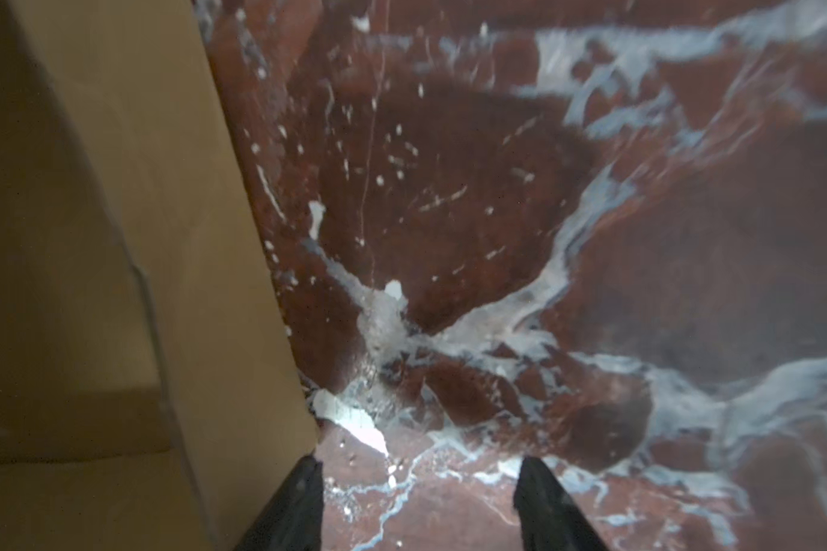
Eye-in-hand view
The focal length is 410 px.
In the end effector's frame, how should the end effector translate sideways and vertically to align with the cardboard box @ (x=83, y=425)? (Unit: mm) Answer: left 119 millimetres; down 30 millimetres
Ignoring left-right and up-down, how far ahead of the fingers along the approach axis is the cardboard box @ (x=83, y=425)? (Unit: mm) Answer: 38 millimetres
